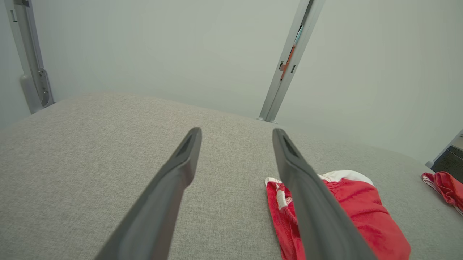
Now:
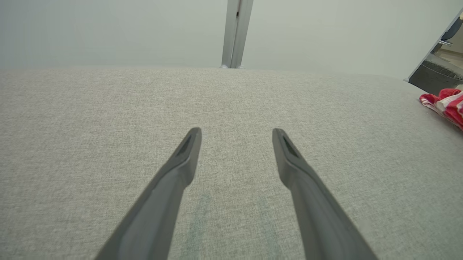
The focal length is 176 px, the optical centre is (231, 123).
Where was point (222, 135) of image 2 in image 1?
[260, 162]
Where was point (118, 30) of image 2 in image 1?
[192, 78]
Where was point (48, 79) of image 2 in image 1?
[160, 105]
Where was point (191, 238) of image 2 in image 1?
[239, 206]
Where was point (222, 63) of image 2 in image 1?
[260, 116]
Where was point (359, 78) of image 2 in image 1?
[371, 149]
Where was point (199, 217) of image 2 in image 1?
[244, 199]
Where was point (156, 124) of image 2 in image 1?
[223, 147]
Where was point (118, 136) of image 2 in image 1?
[203, 148]
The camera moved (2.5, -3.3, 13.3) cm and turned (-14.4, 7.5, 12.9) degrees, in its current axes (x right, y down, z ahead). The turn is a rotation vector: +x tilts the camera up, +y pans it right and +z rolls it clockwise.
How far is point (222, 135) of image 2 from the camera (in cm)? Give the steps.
Match in image 1: (260, 162)
Lens distortion: small
Without the rotation = (260, 162) rotated by (14.4, -7.5, -12.9) degrees = (239, 113)
Shift in y = 113 - 135 = -22 px
Pixels from centre = 113 - 123 = -10 px
Depth = (focal length * move down - pixels from centre * move ahead) / shift = (176 * (-3.3) - (-10) * 13.3) / (-22) = (-580.8 - (-133)) / (-22) = -447.8 / (-22) = 20.4 cm
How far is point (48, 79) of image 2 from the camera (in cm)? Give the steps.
Match in image 1: (160, 105)
Lens distortion: too large to triangulate
Estimated depth: about 24.0 cm
